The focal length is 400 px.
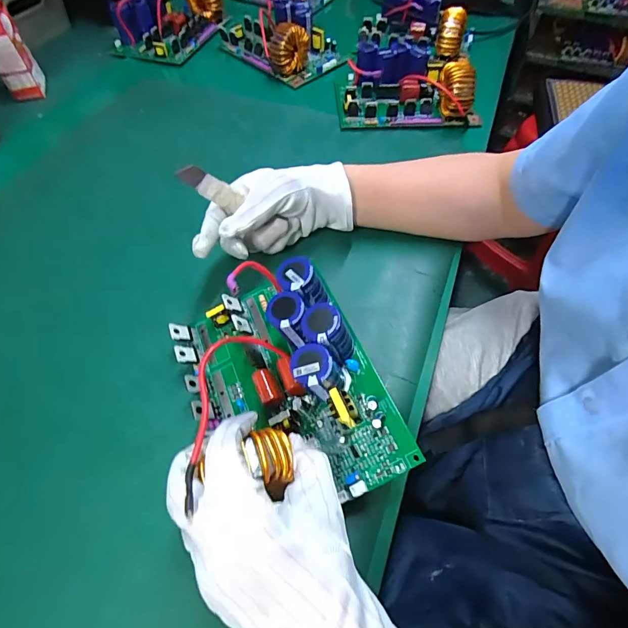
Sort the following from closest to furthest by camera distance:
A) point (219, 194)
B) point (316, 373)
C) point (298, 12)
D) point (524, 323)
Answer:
point (316, 373) < point (219, 194) < point (524, 323) < point (298, 12)

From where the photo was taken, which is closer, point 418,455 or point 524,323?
point 418,455

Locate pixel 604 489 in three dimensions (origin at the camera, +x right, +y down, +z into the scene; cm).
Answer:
(18.4, 11.1, 24.8)

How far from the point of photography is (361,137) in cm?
54.7

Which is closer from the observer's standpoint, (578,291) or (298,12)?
(578,291)

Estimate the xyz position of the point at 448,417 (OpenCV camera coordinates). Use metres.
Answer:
(0.155, 0.120, 0.457)

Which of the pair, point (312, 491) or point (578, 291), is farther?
point (578, 291)

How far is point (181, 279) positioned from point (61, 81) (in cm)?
46.3

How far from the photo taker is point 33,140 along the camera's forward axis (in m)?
0.546

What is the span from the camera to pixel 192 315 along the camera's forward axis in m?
0.384

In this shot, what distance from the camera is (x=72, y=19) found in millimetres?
700

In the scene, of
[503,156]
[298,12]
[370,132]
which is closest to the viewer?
[503,156]

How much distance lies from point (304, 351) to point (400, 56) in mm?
494

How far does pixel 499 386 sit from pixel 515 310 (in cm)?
10.5

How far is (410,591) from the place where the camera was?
413 mm

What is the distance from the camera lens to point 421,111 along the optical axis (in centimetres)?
54.4

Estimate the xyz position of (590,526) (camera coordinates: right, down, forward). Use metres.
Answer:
(0.194, 0.150, 0.275)

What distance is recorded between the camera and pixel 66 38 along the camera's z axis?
27.86 inches

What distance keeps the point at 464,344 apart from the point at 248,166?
358 millimetres

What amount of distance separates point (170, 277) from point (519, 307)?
16.03 inches

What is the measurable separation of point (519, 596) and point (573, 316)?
9.70 inches

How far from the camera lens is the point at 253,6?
29.54 inches

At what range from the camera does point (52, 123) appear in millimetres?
565
